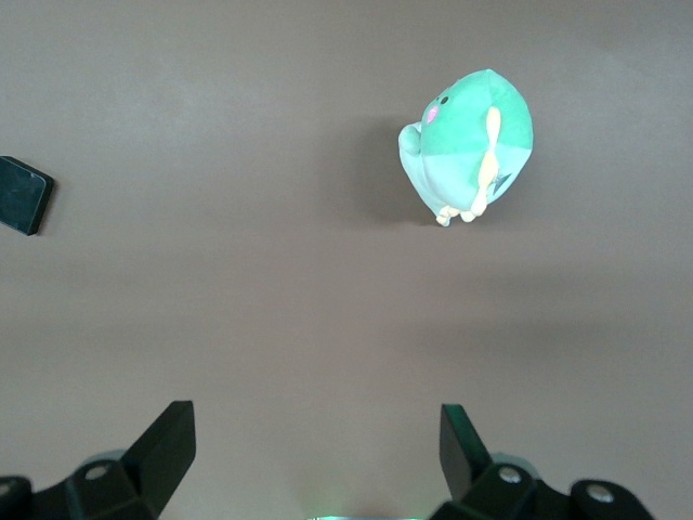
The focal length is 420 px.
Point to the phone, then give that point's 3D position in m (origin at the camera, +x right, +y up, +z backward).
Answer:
(23, 195), at (-0.430, 0.087, -0.547)

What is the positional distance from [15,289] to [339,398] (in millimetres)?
486

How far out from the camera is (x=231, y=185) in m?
0.556

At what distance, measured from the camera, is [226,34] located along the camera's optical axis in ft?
1.703

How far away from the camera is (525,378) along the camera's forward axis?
60.3 centimetres

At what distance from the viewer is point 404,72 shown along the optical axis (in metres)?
0.525

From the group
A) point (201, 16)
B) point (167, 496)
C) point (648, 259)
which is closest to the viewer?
point (167, 496)

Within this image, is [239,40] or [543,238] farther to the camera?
[543,238]

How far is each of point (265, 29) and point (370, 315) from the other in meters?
0.395

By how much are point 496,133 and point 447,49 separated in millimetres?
221

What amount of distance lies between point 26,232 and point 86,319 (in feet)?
0.456

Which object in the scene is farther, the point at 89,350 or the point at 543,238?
the point at 89,350

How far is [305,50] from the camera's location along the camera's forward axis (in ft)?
1.712

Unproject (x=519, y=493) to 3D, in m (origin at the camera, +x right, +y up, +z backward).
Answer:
(0.040, -0.054, -0.097)

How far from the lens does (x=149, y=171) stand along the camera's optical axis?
554 millimetres

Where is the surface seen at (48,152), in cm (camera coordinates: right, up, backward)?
(-40.0, 14.5, -55.1)

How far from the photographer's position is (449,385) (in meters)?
0.607

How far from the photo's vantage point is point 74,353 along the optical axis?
23.87 inches
